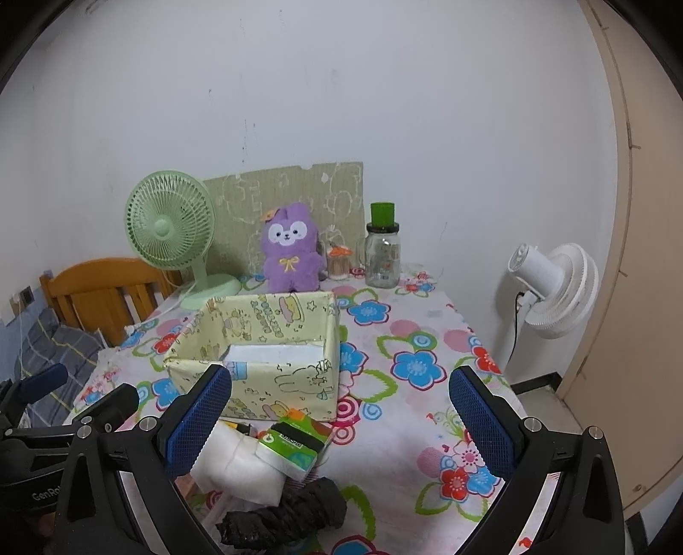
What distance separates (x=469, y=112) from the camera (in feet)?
1.727

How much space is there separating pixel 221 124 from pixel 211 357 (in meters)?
0.578

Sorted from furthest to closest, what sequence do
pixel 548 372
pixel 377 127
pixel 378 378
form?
1. pixel 548 372
2. pixel 377 127
3. pixel 378 378

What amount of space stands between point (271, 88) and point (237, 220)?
36.8 centimetres

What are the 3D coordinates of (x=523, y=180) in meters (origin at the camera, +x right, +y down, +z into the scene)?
(0.560, -0.341, 0.604)

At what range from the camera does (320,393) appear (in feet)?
0.843

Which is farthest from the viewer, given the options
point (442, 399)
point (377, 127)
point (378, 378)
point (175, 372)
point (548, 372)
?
point (548, 372)

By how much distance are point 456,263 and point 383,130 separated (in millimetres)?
427

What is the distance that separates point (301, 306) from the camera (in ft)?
1.239

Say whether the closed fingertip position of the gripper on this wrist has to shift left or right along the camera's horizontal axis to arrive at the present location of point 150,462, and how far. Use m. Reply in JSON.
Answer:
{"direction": "left", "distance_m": 0.051}

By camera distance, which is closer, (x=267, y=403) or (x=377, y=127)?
(x=267, y=403)

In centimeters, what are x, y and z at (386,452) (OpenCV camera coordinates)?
(5.0, 17.2, 24.1)

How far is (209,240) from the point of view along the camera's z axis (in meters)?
0.494

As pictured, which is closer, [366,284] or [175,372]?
[175,372]

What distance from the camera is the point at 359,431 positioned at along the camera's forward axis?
0.271 m

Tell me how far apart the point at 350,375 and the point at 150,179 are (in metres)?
0.516

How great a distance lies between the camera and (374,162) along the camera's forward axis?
23.61 inches

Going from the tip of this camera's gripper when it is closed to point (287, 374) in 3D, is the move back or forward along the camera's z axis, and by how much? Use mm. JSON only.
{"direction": "forward", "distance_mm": 112}

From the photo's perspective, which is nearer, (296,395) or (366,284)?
(296,395)

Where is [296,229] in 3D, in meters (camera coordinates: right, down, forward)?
(-0.099, -0.145, 0.589)

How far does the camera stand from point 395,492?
0.649ft

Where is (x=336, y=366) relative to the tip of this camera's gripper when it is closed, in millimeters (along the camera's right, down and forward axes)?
(-5, 52, 177)

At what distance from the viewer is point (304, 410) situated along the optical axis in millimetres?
271

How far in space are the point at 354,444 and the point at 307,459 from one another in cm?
7.1

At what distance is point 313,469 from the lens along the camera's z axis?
0.749 feet

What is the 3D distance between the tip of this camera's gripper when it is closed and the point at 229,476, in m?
0.168

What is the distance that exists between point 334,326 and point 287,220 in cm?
38.3
